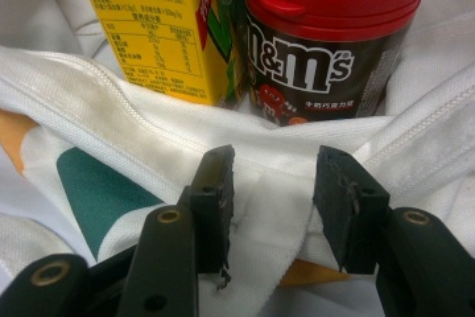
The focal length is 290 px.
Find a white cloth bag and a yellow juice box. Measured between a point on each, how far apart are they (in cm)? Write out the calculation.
White cloth bag: at (429, 119), depth ≈ 9.9 cm
Yellow juice box: at (165, 42), depth ≈ 10.4 cm
Difference in the image plane ≈ 9.7 cm
Depth difference = 10.4 - 9.9 = 0.5 cm
Total distance = sqrt(difference in the image plane^2 + depth difference^2) = sqrt(9.7^2 + 0.5^2) = 9.7 cm
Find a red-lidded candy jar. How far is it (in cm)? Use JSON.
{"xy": [316, 53], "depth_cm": 9.8}
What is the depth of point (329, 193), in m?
0.08
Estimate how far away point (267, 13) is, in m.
0.09
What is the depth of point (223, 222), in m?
0.07
